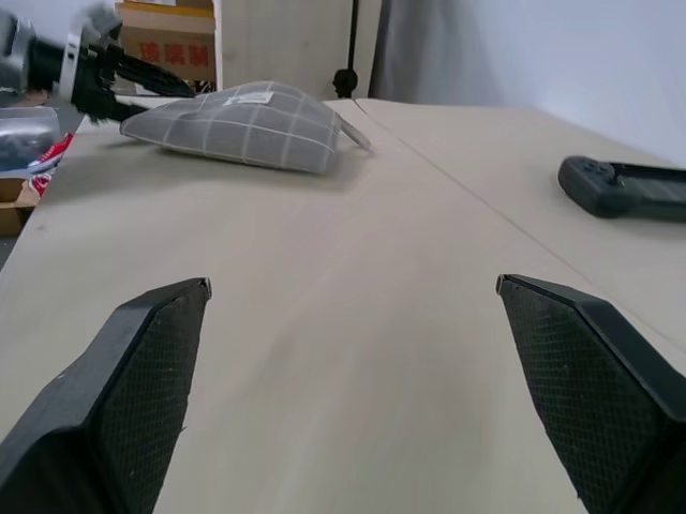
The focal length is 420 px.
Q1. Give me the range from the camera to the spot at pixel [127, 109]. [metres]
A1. approximately 0.407 metres

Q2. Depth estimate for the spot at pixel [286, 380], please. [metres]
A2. approximately 0.204 metres

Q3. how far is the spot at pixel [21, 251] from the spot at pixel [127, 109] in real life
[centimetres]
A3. approximately 19.1 centimetres

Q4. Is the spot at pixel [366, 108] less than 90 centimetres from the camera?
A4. yes

